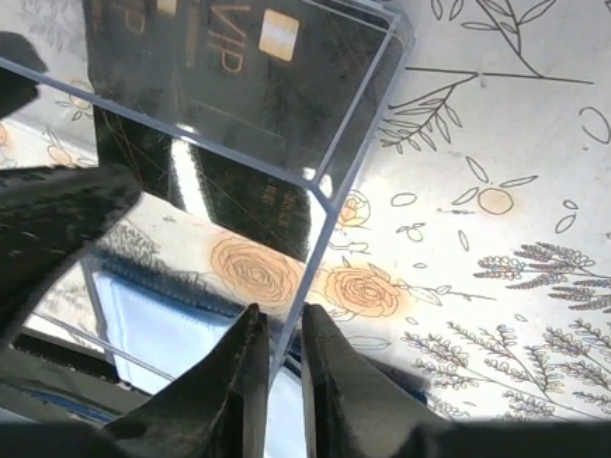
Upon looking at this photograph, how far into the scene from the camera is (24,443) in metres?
0.033

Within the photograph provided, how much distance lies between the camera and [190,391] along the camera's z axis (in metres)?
0.089

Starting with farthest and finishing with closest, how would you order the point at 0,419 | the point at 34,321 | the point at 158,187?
1. the point at 0,419
2. the point at 34,321
3. the point at 158,187

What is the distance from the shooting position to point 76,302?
0.306m

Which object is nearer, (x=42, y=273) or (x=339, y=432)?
(x=339, y=432)

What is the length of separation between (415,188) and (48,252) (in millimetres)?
100

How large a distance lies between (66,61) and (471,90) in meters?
0.121

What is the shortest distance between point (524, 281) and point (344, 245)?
5.6cm

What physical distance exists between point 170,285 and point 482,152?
0.496 ft

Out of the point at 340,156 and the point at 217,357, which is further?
the point at 340,156

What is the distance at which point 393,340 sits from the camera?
8.97 inches

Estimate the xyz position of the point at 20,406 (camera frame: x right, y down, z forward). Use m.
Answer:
(-0.222, 0.138, 0.462)

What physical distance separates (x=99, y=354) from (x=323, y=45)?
25.8cm

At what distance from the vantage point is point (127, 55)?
17.4cm

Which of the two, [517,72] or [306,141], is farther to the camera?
[306,141]

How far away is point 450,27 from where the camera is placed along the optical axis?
0.447 ft

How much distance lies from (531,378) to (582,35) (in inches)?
5.07

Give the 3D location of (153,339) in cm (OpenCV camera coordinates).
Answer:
(-7.0, 5.1, 27.8)

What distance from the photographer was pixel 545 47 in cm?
13.2

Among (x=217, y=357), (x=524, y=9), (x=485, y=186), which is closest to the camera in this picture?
(x=217, y=357)

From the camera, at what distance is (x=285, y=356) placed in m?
0.243

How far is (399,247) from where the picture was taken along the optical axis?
0.192 metres

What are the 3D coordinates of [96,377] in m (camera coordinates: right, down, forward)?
(-0.129, 0.091, 0.368)
